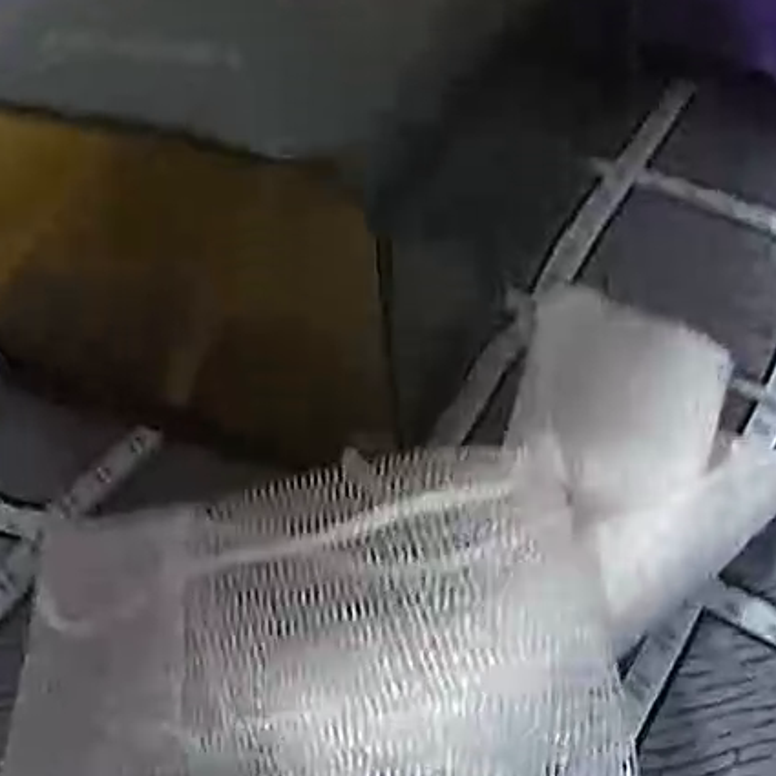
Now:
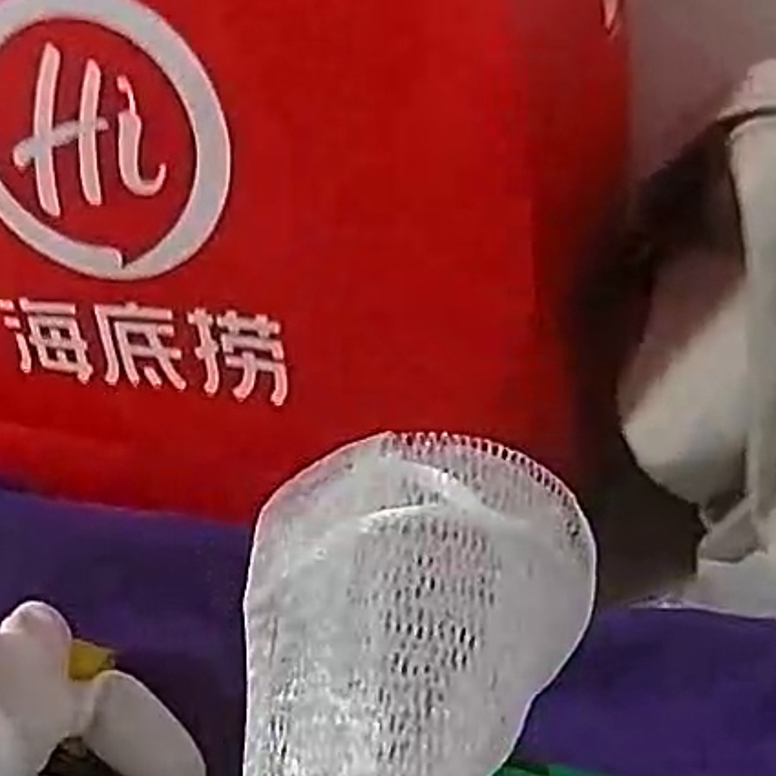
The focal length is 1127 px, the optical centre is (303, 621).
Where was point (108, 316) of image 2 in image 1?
out of view
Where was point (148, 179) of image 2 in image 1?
out of view
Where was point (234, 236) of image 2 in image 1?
out of view
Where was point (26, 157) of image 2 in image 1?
out of view
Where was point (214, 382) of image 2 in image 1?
out of view
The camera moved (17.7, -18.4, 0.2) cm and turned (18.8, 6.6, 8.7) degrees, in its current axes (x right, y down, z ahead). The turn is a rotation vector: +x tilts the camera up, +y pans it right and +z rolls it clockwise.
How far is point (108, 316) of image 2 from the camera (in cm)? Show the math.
Same point in image 1: out of view, so can't triangulate
Estimated depth: about 30.5 cm
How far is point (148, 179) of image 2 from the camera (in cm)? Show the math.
Same point in image 1: out of view, so can't triangulate
Estimated depth: about 26.8 cm
